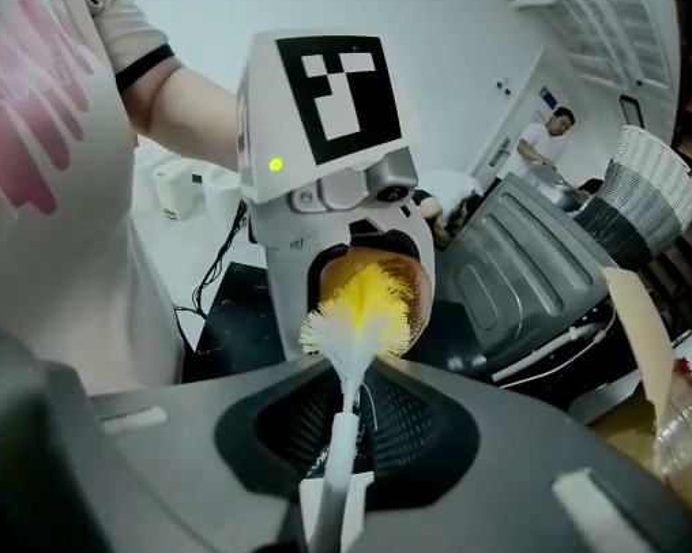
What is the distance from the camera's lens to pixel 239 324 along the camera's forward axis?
0.886ft

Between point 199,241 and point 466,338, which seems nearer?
point 466,338

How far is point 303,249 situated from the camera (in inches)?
4.37

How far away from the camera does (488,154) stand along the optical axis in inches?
62.25

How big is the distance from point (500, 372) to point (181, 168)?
2.046 meters

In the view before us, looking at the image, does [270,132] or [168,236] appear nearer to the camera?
[270,132]

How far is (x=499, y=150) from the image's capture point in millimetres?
1532

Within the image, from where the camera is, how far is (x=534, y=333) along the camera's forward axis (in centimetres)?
42.8

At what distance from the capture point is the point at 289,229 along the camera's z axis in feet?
0.335

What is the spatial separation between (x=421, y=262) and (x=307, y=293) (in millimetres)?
88

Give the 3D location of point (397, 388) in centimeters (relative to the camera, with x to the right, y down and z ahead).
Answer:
(2.0, 4.6, 7.8)

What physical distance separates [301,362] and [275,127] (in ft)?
0.330

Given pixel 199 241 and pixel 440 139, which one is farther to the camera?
pixel 440 139

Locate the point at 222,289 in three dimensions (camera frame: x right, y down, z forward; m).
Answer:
(-0.188, 0.022, 0.292)

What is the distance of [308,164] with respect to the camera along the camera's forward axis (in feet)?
0.229

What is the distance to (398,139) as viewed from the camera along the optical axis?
3.32 inches

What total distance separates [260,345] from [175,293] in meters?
1.198

